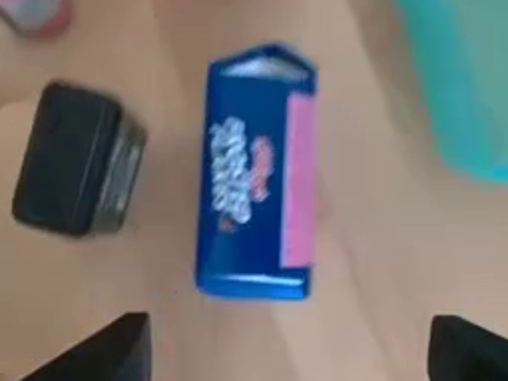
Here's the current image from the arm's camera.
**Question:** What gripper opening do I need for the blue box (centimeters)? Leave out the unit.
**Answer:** 3.6

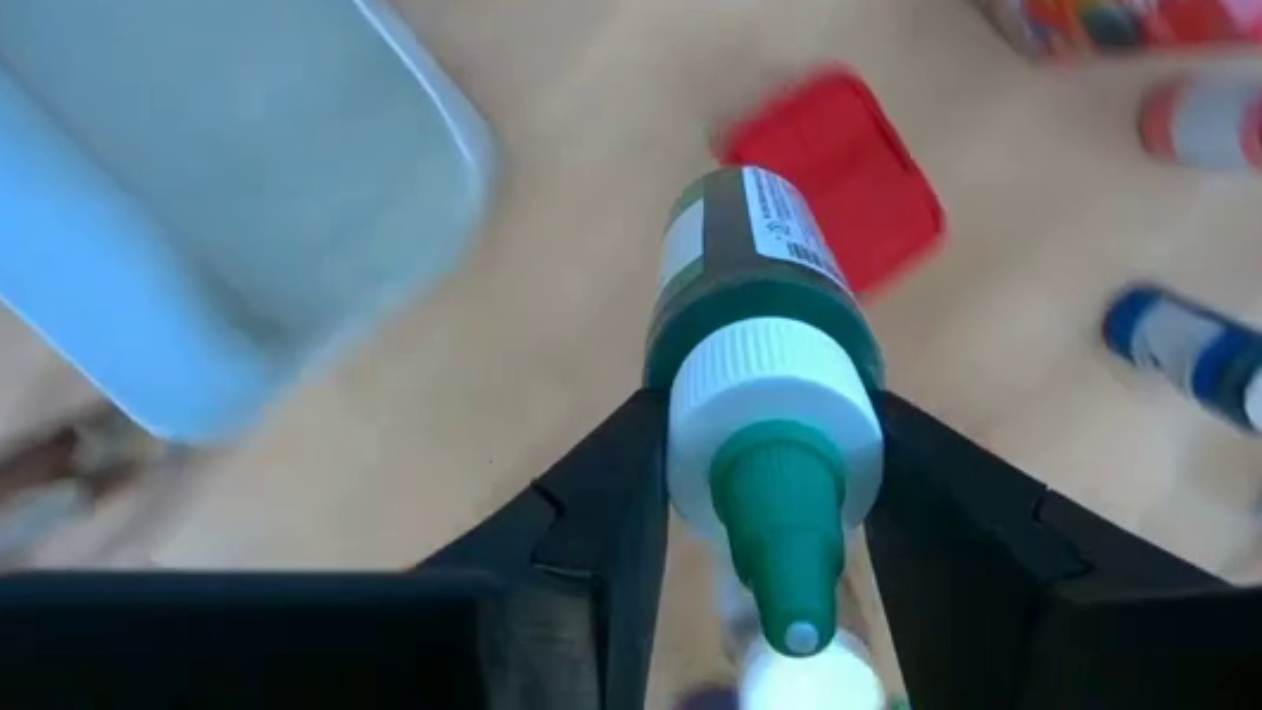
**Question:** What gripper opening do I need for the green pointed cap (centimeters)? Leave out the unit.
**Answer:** 1.1

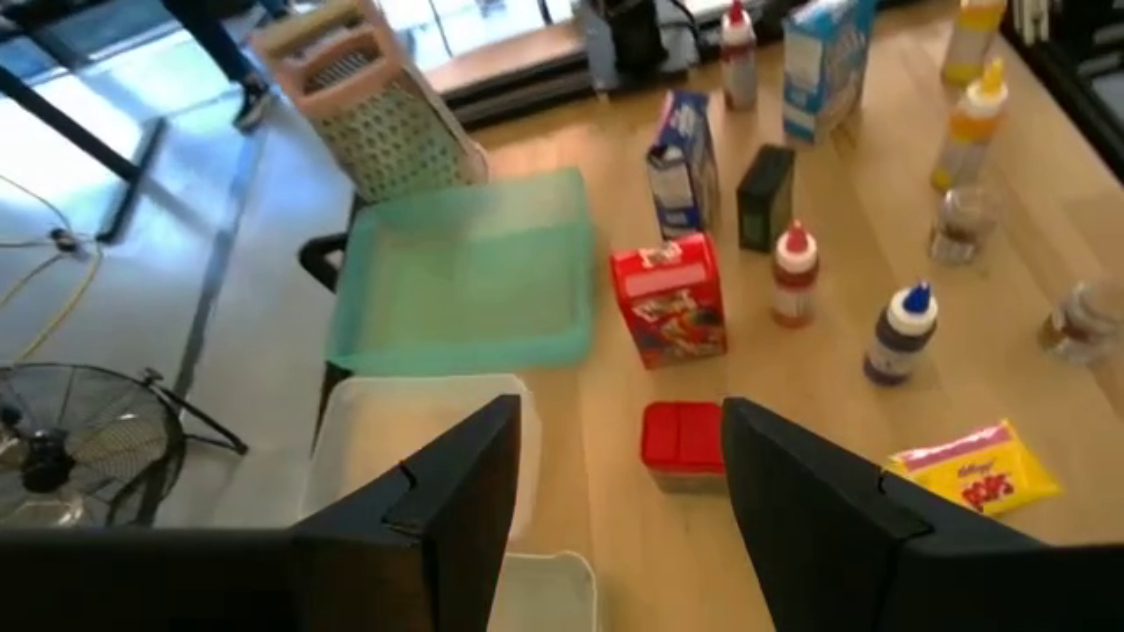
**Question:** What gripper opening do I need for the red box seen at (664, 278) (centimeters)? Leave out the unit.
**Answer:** 7.0

